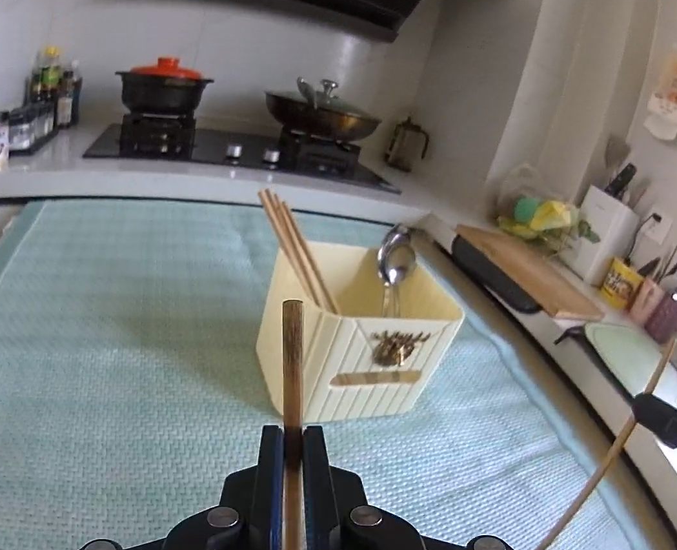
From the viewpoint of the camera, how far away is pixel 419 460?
348 millimetres

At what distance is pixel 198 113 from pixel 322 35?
0.483 m

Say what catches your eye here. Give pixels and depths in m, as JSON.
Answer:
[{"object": "cream ribbed utensil holder", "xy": [376, 355], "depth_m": 0.327}, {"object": "gas stove", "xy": [241, 152], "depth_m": 0.860}, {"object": "red-lidded pot", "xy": [164, 87], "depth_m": 0.794}, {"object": "metal spoon", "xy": [397, 264], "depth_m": 0.424}, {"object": "wok", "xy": [324, 116], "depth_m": 0.921}, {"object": "light blue mat", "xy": [99, 394], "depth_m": 0.302}]

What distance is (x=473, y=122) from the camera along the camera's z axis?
1109 millimetres

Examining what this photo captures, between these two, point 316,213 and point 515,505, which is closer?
point 515,505

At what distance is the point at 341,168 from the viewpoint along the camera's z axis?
104.1 cm

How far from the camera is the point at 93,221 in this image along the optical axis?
570mm

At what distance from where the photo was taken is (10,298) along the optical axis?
35.9 centimetres

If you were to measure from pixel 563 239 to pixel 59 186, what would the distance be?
1.199 m

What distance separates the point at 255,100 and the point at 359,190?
1.858 ft

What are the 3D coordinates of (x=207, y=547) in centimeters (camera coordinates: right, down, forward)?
(-2.4, 5.0, 5.9)

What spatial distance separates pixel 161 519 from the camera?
22.3 cm

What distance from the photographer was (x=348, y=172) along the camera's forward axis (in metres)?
1.042

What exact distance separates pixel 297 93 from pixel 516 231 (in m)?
0.685

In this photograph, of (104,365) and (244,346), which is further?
(244,346)

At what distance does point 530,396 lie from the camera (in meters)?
0.506

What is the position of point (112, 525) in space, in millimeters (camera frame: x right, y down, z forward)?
(-156, 172, 204)

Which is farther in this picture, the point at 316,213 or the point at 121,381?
the point at 316,213
